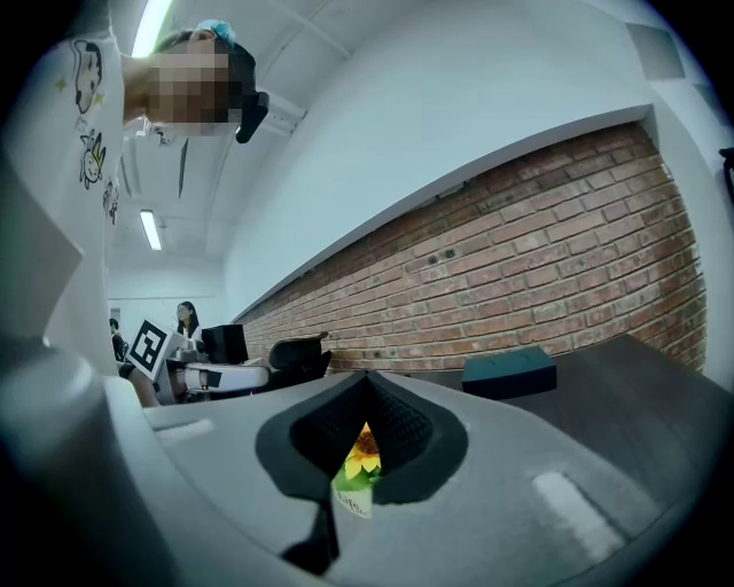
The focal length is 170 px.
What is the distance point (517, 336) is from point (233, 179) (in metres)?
2.980

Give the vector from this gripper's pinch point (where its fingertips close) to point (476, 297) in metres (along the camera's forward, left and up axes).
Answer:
(0.443, -0.390, 0.021)

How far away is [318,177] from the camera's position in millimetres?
891

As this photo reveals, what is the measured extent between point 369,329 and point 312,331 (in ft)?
1.727

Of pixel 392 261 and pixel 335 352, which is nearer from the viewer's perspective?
pixel 392 261

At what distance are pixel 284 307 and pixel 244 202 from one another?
1803 millimetres

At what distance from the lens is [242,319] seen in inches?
101.85

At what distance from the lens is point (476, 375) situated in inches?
14.98

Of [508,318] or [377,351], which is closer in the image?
[508,318]

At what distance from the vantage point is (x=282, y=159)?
4.055 ft

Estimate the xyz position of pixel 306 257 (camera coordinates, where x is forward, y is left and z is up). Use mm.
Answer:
(964, 349, 180)

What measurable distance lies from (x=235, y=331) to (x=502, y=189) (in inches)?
97.13

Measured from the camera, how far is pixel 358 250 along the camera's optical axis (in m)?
0.889

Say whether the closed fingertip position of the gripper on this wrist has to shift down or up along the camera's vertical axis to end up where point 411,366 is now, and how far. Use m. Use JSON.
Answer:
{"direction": "down", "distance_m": 0.289}

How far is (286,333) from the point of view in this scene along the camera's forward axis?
1.451 meters

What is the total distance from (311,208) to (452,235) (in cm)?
76.9

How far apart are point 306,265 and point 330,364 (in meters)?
0.646

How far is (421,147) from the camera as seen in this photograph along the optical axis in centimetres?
51.3

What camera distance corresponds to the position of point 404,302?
732 mm

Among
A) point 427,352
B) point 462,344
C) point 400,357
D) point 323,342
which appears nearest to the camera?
point 462,344

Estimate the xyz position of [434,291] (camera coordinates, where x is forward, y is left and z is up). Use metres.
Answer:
(0.648, -0.259, -0.013)

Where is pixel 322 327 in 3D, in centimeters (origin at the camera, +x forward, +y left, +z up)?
(110.0, 29.0, -25.5)

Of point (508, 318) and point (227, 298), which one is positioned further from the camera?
point (227, 298)

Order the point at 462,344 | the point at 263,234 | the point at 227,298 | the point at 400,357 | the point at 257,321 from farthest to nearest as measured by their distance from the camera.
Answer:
the point at 227,298
the point at 257,321
the point at 263,234
the point at 400,357
the point at 462,344

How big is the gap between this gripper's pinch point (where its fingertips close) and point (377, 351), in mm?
765

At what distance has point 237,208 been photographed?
2169 mm

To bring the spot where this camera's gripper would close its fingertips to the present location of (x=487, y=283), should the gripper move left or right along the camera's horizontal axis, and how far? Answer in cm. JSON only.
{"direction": "right", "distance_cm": 42.0}
